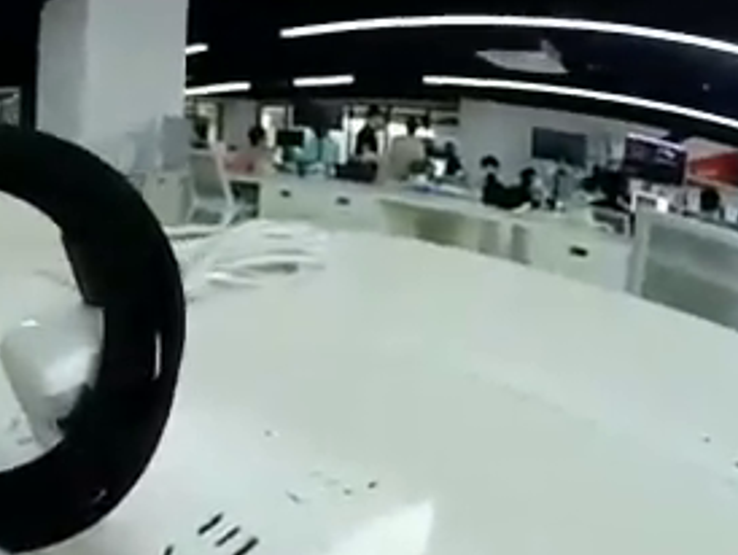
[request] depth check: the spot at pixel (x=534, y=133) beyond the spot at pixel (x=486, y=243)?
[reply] yes
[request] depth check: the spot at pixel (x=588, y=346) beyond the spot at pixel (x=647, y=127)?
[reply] no
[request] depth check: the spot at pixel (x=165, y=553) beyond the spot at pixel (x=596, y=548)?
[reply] no
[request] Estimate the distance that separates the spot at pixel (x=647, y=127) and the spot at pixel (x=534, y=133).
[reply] 1.20 m
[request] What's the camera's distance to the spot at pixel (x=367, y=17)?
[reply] 4.81 m
